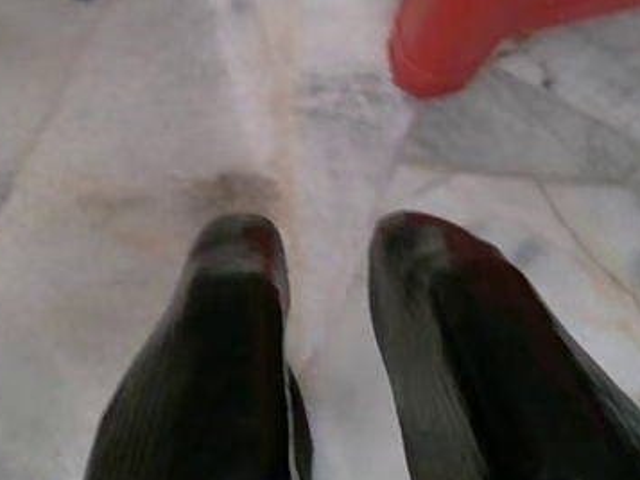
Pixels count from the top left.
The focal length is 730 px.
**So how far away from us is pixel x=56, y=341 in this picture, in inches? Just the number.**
25.5

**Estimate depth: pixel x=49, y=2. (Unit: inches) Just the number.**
27.1

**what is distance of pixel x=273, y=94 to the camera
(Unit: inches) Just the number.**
27.0

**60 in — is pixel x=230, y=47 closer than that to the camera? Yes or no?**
yes

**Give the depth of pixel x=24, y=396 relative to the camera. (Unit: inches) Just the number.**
25.2

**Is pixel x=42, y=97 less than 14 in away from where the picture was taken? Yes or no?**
no

